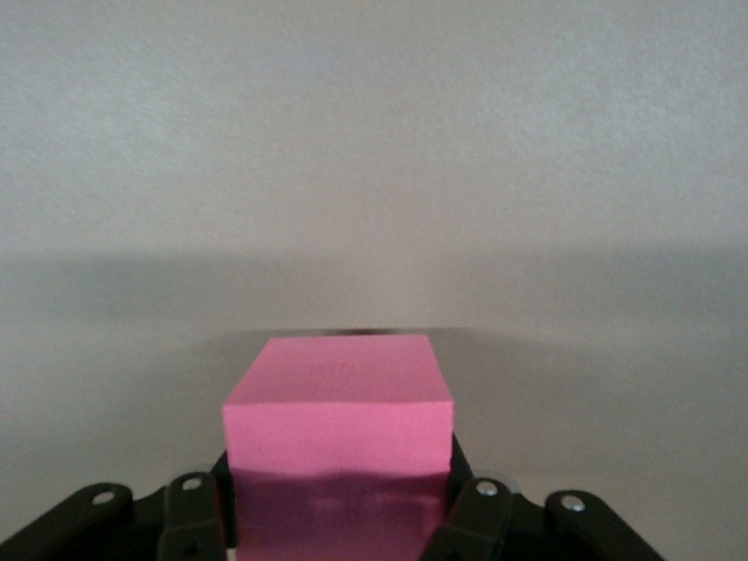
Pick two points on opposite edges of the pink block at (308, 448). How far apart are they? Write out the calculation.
True size: about 5.8 cm
Endpoints: (227, 448), (450, 448)
Size in the image = 450 - 227 = 223 px
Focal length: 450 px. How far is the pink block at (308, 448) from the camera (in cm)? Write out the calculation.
Distance from the camera = focal length * true size / size in the image = 450 * 5.8 / 223 = 11.7 cm
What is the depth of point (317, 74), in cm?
18.2
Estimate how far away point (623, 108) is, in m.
0.179
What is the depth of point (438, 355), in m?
0.203
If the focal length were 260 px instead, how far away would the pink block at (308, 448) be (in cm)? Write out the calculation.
Distance from the camera = focal length * true size / size in the image = 260 * 5.8 / 223 = 6.8 cm
